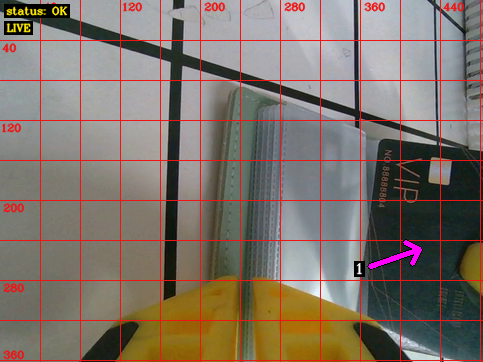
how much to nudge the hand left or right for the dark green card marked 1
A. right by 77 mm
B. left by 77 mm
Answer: A
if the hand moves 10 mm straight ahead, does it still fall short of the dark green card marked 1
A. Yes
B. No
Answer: A
